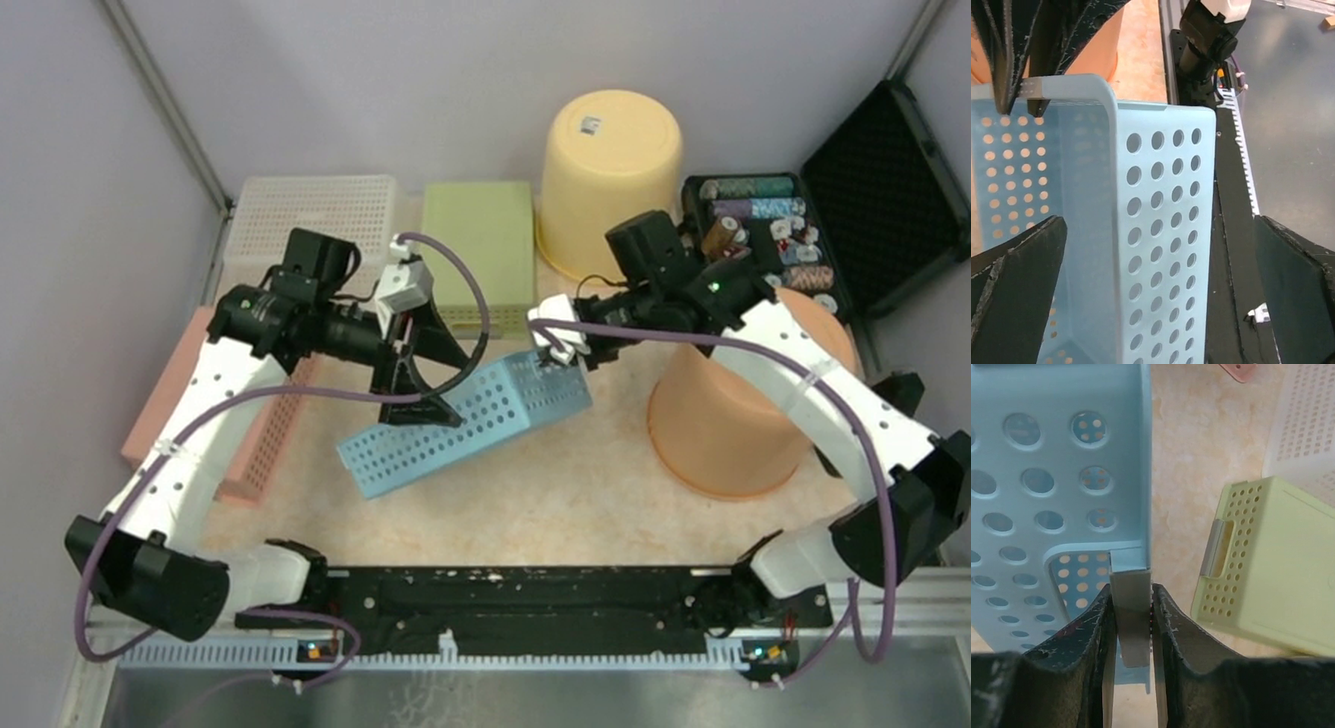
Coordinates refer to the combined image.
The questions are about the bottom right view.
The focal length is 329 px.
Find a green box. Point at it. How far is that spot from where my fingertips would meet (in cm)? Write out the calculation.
Where the fingertips would meet: pixel (1136, 593), depth ≈ 14.9 cm
Green box: pixel (1309, 584), depth ≈ 40.9 cm
Ahead = object depth − fingertip depth = 40.9 − 14.9 = 26.0 cm
Right of the fingertips ≈ 21.0 cm
Down from the fingertips ≈ 2.5 cm
Distance = √(ahead² + right² + down²) = √(26.0² + 21.0² + 2.5²) = 33.5 cm
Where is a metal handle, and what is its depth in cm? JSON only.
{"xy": [1130, 588], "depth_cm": 11.5}
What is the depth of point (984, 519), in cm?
11.5
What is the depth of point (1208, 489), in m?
0.456
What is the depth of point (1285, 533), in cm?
39.8
